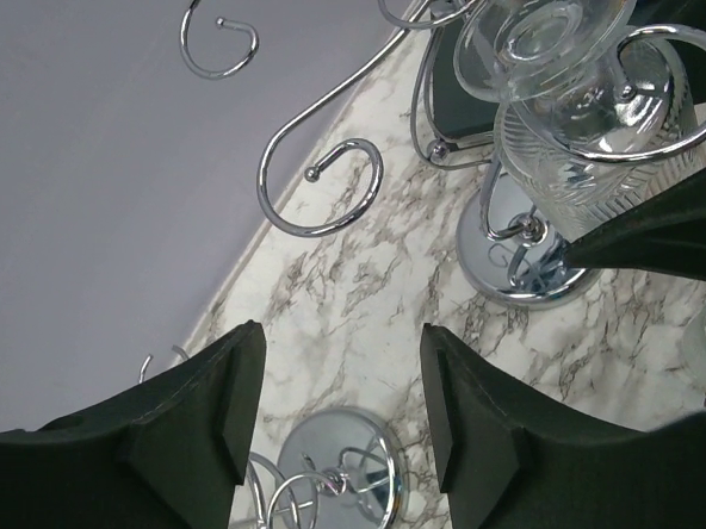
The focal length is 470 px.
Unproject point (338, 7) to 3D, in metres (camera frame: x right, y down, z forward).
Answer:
(-0.018, -0.309, 0.568)

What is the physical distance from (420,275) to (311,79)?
286 mm

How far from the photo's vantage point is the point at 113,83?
1.421 ft

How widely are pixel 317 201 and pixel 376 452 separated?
0.31 metres

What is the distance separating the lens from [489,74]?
0.502ft

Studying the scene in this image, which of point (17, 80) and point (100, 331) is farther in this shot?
point (100, 331)

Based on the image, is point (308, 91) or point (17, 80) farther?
point (308, 91)

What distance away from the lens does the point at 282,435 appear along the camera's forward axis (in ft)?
1.72

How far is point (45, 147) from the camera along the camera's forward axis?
417 mm

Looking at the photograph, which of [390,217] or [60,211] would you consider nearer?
[60,211]

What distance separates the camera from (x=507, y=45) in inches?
5.93

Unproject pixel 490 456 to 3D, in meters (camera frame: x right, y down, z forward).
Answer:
(0.024, 0.033, 0.078)

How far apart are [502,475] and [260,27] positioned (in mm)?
539

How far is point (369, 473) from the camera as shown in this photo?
1.470 feet

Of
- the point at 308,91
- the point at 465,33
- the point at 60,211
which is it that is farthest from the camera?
the point at 308,91

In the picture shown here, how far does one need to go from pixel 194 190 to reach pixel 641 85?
47.6cm

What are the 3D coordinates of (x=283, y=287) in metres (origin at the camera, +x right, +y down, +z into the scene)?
(-0.087, 0.029, 0.586)

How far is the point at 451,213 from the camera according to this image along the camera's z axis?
1.688ft

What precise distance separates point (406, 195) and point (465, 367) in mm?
455

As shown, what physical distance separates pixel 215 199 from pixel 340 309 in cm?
20.2

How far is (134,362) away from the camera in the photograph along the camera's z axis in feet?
1.95

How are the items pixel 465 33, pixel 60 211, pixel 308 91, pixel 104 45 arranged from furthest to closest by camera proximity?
pixel 308 91 > pixel 60 211 > pixel 104 45 > pixel 465 33

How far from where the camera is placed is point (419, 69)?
59.1 cm
